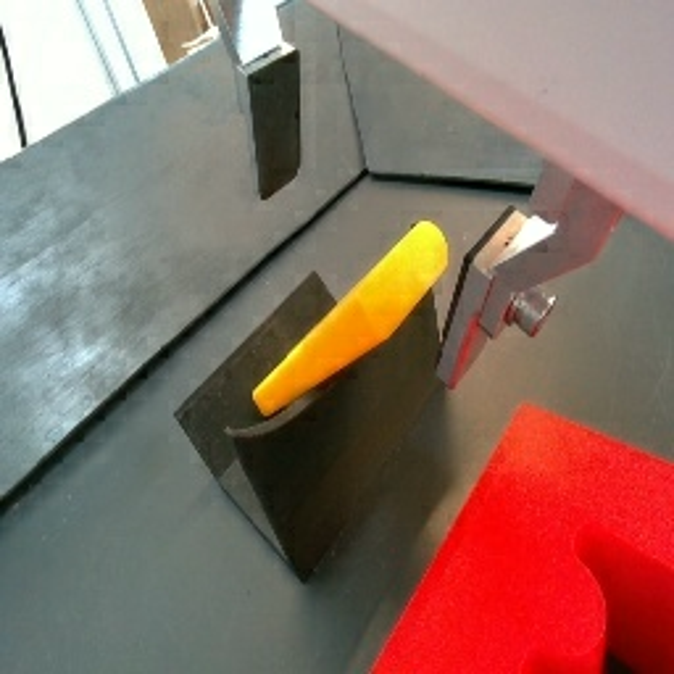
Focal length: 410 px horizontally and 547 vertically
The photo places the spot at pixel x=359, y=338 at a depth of 5.2 inches.
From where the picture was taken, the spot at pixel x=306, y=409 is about 6.7 inches away.
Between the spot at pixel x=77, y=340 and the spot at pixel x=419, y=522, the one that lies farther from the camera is the spot at pixel x=77, y=340.
